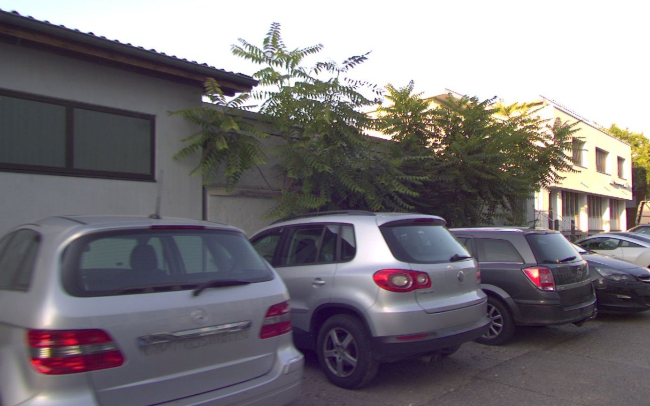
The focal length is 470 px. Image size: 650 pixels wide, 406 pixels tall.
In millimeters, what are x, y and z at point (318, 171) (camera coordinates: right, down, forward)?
(-122, -545, 8366)

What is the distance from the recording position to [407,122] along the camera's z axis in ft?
36.4

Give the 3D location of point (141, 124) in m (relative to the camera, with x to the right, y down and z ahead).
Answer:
(-2.84, -1.17, 7.15)

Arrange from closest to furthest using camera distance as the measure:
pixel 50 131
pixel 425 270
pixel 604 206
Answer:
pixel 425 270, pixel 50 131, pixel 604 206

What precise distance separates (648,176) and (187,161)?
59961mm

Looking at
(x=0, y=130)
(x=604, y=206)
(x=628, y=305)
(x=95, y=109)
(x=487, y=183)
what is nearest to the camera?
(x=0, y=130)

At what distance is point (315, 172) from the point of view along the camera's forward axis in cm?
807

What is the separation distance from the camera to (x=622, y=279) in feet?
23.2

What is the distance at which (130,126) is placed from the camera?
7.02 m

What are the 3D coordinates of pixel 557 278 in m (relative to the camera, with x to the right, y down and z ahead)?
(2.80, 0.88, 5.69)

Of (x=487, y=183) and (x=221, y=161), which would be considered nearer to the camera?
(x=221, y=161)

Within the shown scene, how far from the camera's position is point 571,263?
19.5ft

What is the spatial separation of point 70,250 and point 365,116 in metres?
6.37

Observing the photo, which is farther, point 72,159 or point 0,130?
point 72,159

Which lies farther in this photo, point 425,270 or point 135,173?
point 135,173

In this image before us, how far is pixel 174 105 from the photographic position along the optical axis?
7.50 m

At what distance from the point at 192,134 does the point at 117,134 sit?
1076 millimetres

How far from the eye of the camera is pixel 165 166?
289 inches

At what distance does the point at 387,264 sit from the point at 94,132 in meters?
4.87

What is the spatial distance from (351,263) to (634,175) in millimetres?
46705

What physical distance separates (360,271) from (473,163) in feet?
24.0

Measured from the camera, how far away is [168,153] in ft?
24.2

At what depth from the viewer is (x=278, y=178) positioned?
30.2ft
